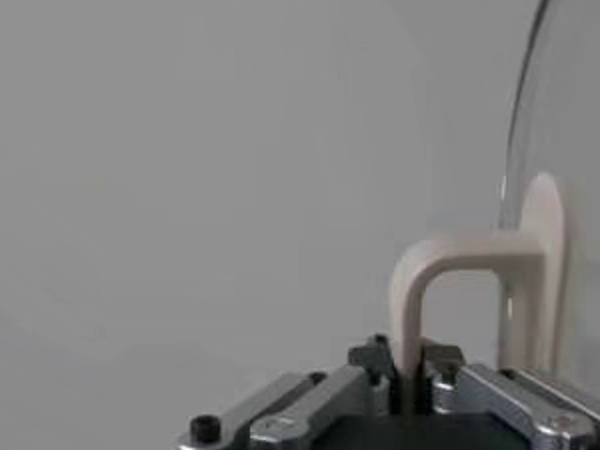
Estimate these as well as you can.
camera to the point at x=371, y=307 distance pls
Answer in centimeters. 66.9 centimeters
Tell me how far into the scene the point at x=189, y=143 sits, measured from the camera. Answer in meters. 0.648 meters
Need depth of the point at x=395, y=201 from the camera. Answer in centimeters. 62.0 centimeters
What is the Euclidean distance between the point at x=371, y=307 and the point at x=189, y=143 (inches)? 9.6 inches
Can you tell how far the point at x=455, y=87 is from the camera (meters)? 0.565 meters
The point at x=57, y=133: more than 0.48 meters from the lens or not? Yes
